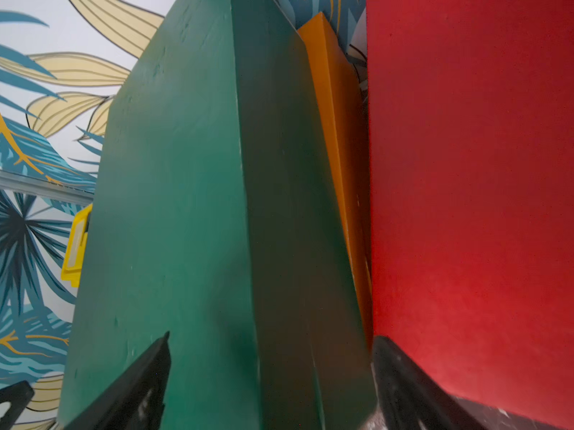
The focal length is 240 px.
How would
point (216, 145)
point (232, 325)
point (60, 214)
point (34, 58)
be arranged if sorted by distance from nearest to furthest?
point (232, 325) < point (216, 145) < point (34, 58) < point (60, 214)

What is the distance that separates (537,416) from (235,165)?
0.191 meters

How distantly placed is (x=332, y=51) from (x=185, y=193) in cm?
23.9

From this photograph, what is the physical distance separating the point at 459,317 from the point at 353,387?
0.247 feet

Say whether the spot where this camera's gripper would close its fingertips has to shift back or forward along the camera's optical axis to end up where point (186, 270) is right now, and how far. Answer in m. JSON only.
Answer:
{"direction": "forward", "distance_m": 0.034}

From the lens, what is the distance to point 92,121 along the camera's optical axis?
42.1cm

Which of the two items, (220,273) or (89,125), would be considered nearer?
(220,273)

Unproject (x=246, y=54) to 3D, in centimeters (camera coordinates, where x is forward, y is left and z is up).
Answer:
(15.2, 2.6, 9.6)

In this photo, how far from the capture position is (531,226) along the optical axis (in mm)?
144

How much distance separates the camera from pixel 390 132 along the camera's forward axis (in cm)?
20.1

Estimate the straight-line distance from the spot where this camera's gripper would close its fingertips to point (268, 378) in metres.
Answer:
0.015

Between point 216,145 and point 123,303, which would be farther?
point 123,303

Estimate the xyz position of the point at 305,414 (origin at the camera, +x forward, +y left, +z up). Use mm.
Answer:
(111, -8, -84)

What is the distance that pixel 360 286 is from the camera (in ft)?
0.648

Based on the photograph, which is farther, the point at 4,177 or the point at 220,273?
the point at 4,177

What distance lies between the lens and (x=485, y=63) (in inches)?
6.76

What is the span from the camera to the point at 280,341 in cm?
11.3

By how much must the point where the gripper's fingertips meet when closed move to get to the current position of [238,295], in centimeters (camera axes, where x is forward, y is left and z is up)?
(1.0, 1.6, 1.6)

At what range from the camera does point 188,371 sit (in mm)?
121

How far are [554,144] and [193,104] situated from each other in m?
0.215

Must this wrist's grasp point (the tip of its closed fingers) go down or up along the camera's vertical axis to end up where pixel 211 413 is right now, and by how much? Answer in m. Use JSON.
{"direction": "down", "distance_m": 0.033}

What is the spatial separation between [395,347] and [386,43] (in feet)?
0.759

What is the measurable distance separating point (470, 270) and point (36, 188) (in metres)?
0.874

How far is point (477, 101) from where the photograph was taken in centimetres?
17.0

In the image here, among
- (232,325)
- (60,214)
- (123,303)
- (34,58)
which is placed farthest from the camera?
(60,214)

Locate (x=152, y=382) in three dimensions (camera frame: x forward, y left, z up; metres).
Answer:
(0.079, 0.046, -0.053)

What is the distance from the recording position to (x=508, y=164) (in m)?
0.155
